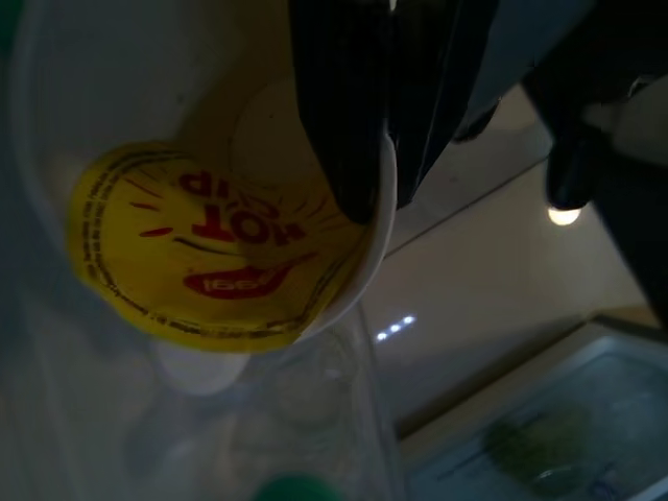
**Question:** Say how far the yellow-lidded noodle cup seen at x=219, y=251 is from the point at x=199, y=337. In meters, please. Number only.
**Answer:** 0.036

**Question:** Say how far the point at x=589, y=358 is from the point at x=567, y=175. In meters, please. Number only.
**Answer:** 0.280

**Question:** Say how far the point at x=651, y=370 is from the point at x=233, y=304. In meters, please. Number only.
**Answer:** 0.612

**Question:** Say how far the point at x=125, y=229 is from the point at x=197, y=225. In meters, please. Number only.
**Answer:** 0.020

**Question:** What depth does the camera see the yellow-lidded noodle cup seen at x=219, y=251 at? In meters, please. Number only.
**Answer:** 0.120

